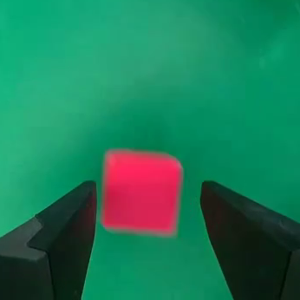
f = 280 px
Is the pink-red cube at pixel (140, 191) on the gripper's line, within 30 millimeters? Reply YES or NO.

YES.

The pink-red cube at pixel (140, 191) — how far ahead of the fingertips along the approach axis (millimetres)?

26

